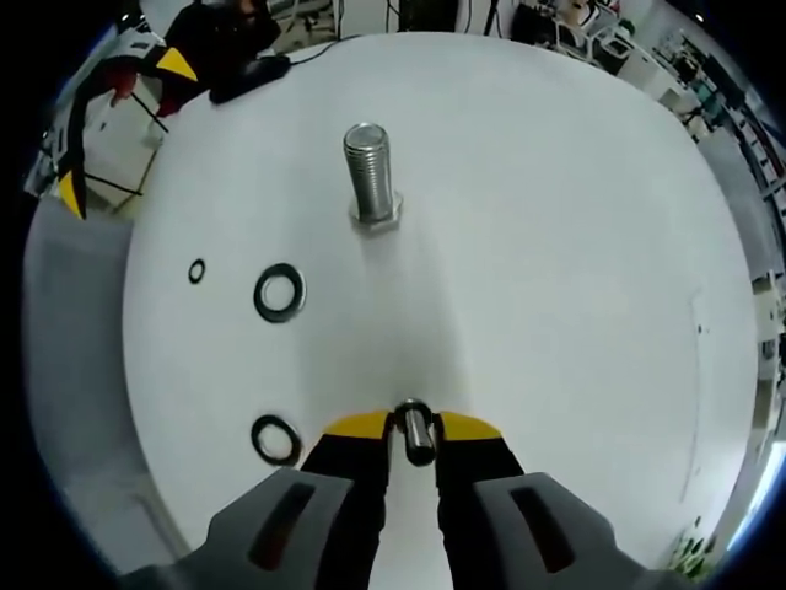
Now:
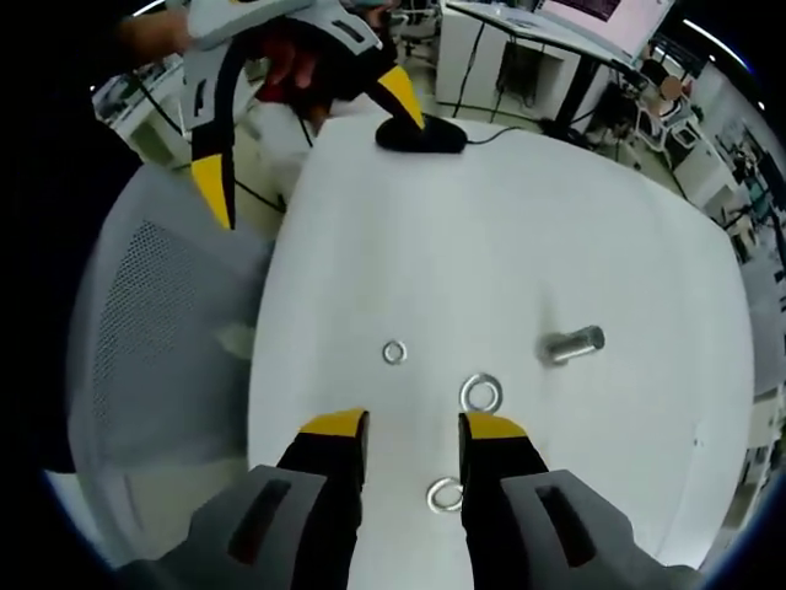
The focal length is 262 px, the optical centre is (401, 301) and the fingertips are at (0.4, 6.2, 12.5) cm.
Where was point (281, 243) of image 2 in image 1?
[139, 222]
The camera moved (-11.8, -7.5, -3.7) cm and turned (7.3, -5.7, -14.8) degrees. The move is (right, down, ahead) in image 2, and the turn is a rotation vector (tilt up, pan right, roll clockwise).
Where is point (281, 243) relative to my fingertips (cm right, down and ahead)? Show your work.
In image 1: (139, 222)
Lens distortion: too large to triangulate
Depth ≈ 23.7 cm
Right of the camera ≈ -11.9 cm
Down from the camera ≈ -5.7 cm
Offset = (right, down, depth) - fingertips = (-11.9, -5.7, 23.7) - (0.4, 6.2, 12.5) = (-12.3, -11.9, 11.2) cm
Would closing now pinch that exact spot? no
